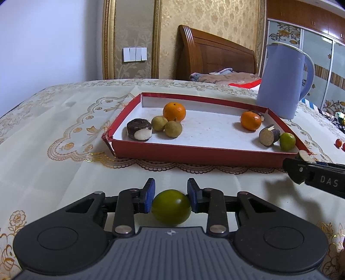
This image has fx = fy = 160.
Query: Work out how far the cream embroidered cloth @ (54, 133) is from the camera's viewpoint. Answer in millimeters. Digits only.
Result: 252
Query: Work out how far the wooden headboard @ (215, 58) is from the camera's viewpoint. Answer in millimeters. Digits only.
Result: 1357
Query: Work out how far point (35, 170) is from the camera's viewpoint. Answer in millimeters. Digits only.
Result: 170
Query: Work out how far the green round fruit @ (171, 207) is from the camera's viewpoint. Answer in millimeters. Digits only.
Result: 116
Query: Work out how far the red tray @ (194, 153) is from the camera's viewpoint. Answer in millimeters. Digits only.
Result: 196
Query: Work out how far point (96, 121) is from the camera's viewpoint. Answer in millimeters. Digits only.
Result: 299
